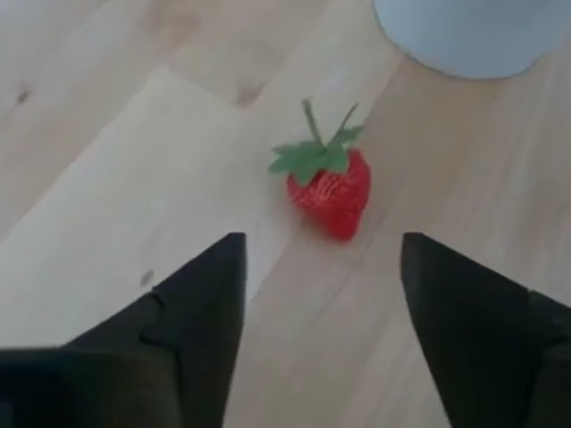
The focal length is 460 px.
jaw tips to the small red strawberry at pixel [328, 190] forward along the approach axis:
6 cm
